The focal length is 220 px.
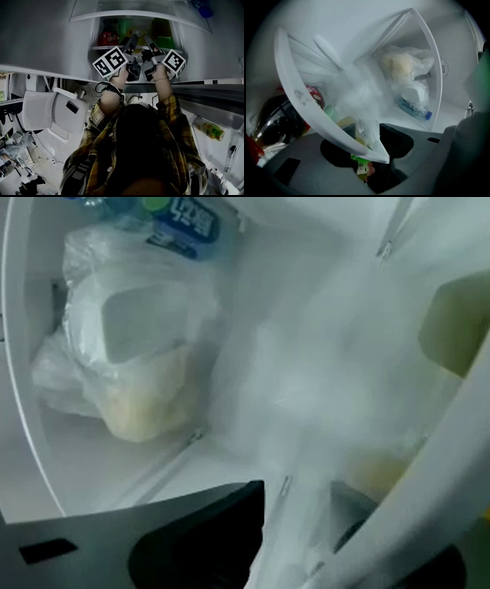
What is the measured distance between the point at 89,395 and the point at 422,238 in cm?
40.9

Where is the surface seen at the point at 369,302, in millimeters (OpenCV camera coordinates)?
(159, -117, 244)

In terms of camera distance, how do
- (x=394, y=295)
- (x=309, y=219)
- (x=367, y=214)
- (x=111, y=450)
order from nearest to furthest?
(x=367, y=214) → (x=309, y=219) → (x=394, y=295) → (x=111, y=450)

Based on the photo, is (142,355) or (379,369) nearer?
(142,355)

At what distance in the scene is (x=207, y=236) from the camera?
23.0 cm

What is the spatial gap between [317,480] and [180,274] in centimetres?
38.5

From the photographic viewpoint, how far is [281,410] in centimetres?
36.3

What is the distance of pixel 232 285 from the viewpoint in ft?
1.061

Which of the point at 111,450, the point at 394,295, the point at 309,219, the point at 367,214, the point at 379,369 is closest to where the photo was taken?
the point at 367,214

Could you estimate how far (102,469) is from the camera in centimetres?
33.6

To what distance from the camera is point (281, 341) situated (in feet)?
1.053

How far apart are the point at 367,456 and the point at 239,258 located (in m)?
0.373

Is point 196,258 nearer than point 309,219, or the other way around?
point 309,219

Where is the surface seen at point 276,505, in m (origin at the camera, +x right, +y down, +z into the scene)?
(0.046, 0.184, 0.348)

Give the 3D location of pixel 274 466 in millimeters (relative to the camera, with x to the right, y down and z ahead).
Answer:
(51, 139, 412)

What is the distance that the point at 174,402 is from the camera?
329 mm

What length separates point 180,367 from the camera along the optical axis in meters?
0.306

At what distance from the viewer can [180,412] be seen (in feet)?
1.170

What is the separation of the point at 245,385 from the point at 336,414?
0.513ft

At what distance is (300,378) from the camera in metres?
0.328

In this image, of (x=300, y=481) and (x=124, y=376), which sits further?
(x=300, y=481)

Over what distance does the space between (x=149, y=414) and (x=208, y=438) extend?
181 mm

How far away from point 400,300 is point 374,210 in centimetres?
14.5
